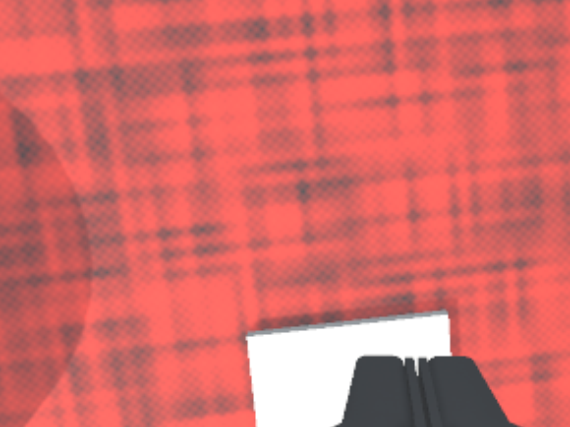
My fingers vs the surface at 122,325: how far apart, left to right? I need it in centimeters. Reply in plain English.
6.3 centimetres left to line up with the surface at 122,325.
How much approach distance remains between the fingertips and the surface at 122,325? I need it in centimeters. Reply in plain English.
About 4.4 centimetres along the axis.
